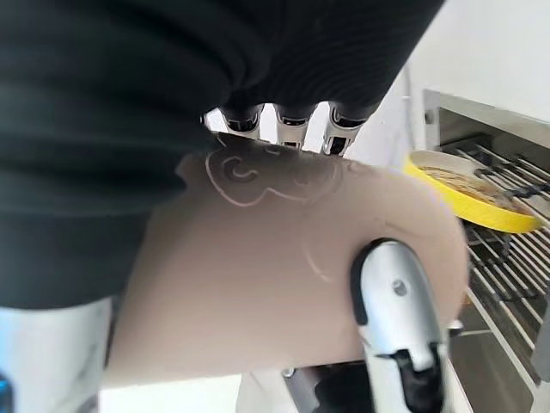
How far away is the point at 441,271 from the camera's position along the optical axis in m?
0.122

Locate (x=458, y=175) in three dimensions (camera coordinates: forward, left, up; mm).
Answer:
(401, -287, 65)

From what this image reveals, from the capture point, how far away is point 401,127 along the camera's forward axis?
1.780 ft

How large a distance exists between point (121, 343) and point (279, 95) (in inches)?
3.55

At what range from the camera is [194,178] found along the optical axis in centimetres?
9.0

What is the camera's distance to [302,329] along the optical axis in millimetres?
102

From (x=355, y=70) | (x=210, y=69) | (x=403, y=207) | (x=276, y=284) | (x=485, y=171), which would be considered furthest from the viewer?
(x=485, y=171)

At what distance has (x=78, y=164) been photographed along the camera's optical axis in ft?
0.157

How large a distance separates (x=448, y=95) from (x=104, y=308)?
0.433 m

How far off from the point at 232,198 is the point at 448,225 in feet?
0.330

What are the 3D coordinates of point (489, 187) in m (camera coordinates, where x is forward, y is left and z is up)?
(0.371, -0.309, 0.044)

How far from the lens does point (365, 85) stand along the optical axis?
0.081 m

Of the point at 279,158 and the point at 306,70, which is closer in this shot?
the point at 306,70

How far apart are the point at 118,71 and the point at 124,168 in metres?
0.017

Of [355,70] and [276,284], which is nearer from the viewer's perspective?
[355,70]

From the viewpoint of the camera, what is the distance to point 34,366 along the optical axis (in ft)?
0.198

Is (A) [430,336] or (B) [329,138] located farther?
(B) [329,138]

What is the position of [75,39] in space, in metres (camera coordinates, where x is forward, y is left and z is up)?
(0.040, 0.028, 0.027)

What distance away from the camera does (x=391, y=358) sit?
101mm

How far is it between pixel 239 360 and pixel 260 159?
7.3cm

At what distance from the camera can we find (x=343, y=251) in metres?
0.106

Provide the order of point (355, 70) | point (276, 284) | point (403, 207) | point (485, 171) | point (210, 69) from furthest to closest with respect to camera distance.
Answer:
point (485, 171) → point (403, 207) → point (276, 284) → point (355, 70) → point (210, 69)

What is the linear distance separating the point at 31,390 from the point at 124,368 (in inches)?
1.09
